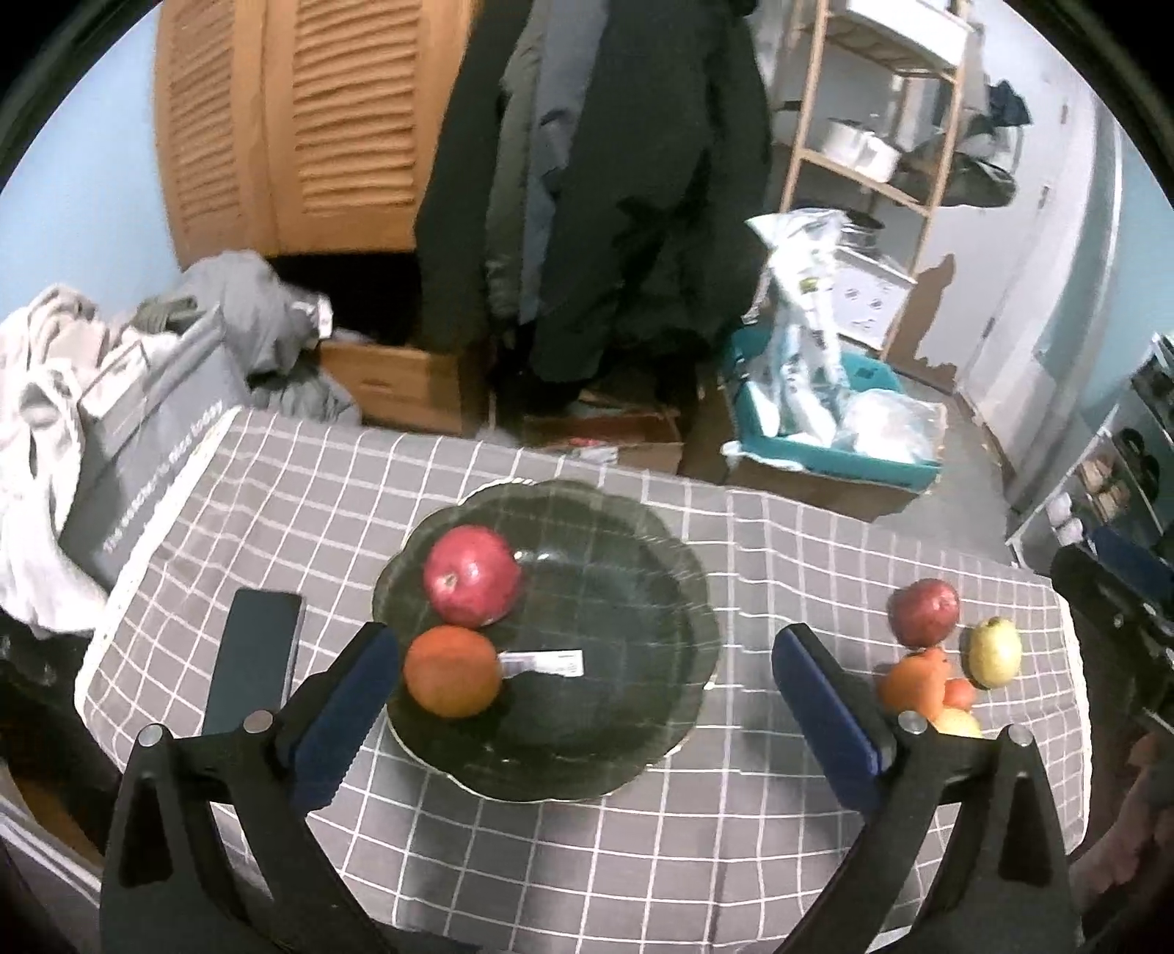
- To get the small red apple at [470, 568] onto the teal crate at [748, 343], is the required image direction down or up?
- Up.
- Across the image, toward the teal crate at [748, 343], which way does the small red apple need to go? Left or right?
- Right.
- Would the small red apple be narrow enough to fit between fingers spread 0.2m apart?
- Yes.
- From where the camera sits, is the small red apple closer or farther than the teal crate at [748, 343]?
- Closer.
